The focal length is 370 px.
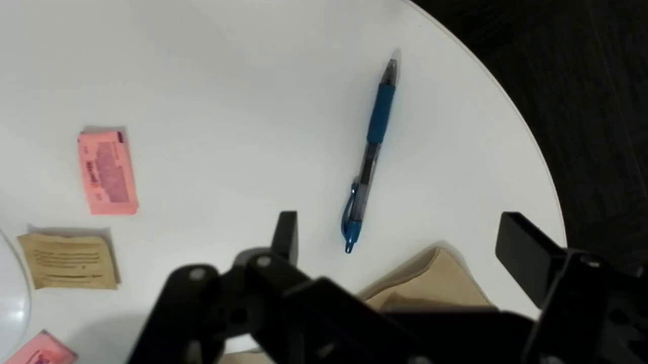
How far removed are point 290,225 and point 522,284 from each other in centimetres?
9.0

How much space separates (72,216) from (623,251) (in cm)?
142.9

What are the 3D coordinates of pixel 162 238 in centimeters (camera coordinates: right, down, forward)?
(-12.4, 4.1, 27.9)

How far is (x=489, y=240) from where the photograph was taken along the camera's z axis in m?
0.288

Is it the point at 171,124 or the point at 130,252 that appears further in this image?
the point at 130,252

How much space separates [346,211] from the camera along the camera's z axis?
272mm

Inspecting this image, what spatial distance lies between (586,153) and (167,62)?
3.816 feet

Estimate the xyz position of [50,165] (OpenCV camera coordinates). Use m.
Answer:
(-0.191, -0.013, 0.258)

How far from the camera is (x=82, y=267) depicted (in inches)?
11.07

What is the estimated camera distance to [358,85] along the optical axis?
9.53 inches

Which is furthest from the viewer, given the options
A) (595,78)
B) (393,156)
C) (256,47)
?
(595,78)

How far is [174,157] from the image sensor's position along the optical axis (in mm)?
257

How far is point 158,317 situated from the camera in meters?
0.090

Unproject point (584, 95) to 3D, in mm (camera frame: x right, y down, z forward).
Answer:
(686, -235, 991)

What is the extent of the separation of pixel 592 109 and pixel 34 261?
3.972ft

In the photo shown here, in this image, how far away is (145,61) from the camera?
235 mm

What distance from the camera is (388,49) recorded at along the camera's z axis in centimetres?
23.4

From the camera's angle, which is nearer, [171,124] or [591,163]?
[171,124]

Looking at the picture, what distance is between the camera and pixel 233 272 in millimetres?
118

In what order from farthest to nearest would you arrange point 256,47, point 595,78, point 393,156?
point 595,78
point 393,156
point 256,47

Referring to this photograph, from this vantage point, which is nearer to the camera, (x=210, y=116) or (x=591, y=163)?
(x=210, y=116)

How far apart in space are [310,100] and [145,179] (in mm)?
129

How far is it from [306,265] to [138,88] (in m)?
0.171
